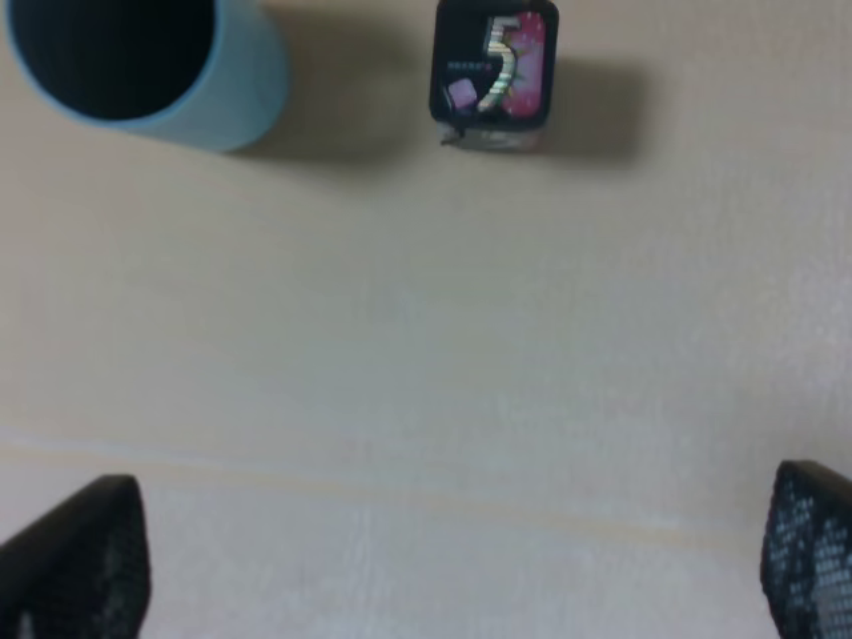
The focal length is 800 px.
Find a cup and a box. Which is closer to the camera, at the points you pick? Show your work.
Cup: pixel (140, 61), depth ~ 32.2 cm
Box: pixel (495, 75), depth ~ 26.5 cm
Depths: 26.5 < 32.2
Closer to the camera: box
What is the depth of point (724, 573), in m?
0.358
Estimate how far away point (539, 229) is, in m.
0.349
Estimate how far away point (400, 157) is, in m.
0.350
